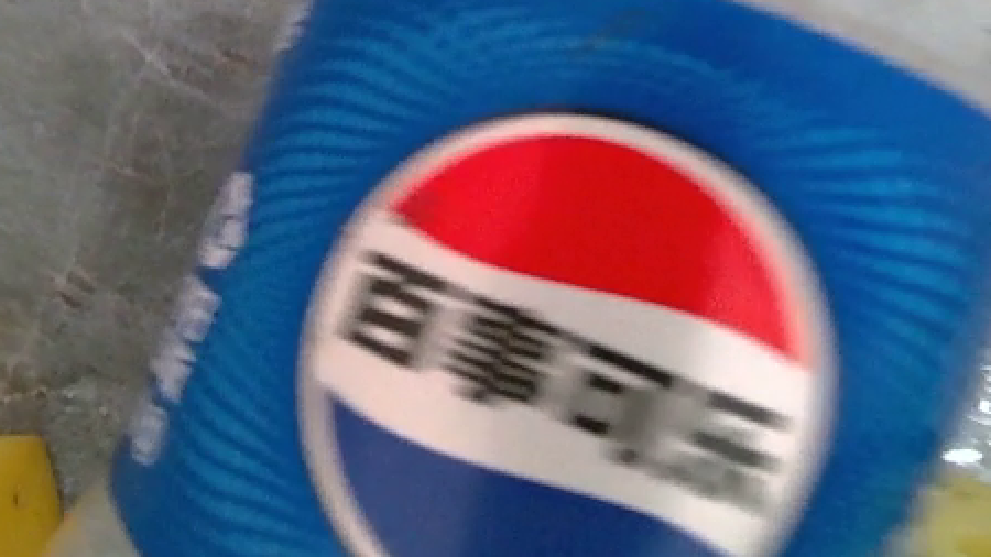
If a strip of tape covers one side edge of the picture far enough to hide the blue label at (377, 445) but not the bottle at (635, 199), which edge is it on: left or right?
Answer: Left.
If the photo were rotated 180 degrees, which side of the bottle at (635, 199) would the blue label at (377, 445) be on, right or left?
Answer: Right.
